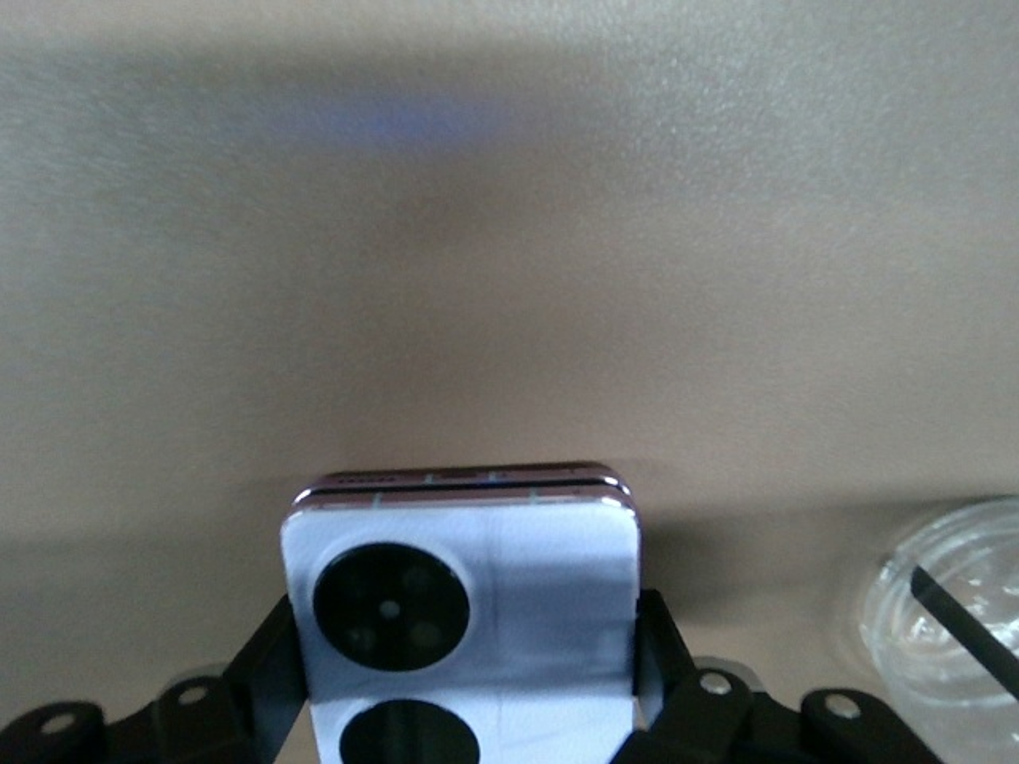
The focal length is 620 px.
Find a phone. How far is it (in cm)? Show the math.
Location: (462, 613)
Endpoints: (295, 613), (634, 613)
Span in pixels = 634 − 295 = 339 px
Physical span ≈ 7.2 cm
Depth = focal length × physical span / span in pixels = 620 × 7.2 / 339 = 13.2 cm
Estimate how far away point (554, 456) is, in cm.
13.4
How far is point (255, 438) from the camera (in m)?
0.13
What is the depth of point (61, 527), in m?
0.14
